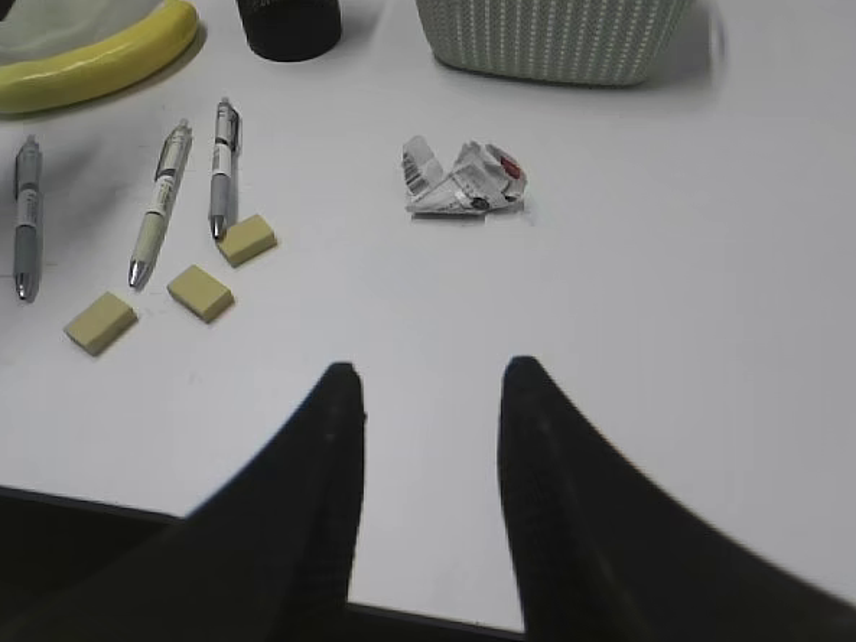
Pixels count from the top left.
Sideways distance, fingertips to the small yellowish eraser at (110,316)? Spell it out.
Left seventeen centimetres
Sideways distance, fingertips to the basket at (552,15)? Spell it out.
Right eight centimetres
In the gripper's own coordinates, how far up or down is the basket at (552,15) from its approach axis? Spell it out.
Up three centimetres
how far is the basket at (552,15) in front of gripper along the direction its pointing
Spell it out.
Thirty-nine centimetres
